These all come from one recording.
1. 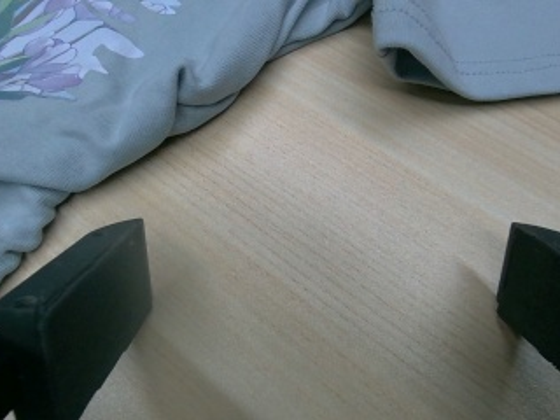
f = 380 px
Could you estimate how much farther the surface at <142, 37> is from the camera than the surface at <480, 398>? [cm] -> approximately 5.4 centimetres
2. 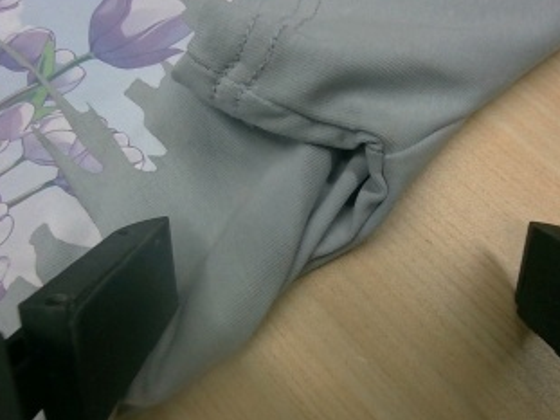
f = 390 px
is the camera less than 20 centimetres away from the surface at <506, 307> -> yes
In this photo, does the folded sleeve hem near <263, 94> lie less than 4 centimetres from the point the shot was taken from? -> no
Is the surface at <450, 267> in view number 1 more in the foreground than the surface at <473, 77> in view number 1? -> yes
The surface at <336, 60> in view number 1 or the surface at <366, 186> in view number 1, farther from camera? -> the surface at <336, 60> in view number 1
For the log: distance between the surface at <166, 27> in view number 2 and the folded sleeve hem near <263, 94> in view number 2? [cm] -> approximately 4.8 centimetres
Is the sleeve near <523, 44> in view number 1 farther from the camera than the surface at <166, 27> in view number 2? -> yes
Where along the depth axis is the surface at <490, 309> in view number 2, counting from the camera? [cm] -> approximately 9.5 centimetres
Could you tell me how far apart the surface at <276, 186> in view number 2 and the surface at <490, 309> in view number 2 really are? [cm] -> approximately 6.2 centimetres
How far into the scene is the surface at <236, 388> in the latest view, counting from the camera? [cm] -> approximately 9.5 centimetres
